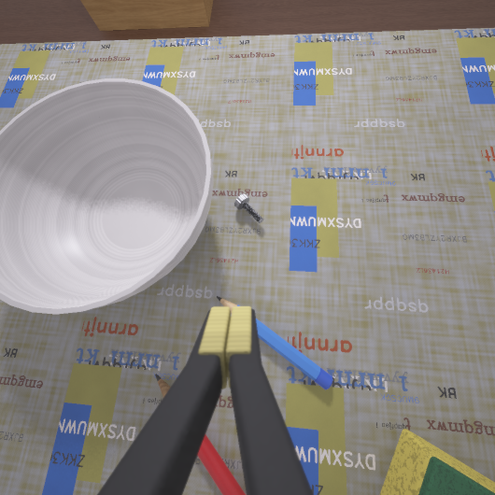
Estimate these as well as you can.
- I want to know the distance between the gripper fingertips and the pencil seen at 289,352.
A) 9.2 cm
B) 18.8 cm
- A
- What would it take, sideways and vertically, for the arm to point at the bowl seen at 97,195?
A) 14.2 cm left; 3.4 cm up
B) 14.2 cm right; 3.4 cm down
C) 14.2 cm left; 3.4 cm down
D) 14.2 cm right; 3.4 cm up
- A
- Tell me the along-axis distance from the gripper's tips to the bolt.
A) 52.4 cm
B) 109.3 cm
C) 25.1 cm
D) 12.0 cm
- D
- Would the bowl remain out ahead of the end effector after it moves 6 cm forward?
A) No
B) Yes
- B
- how far do I still have to push forward to be even with the pen seen at 215,465
- 1.2 cm
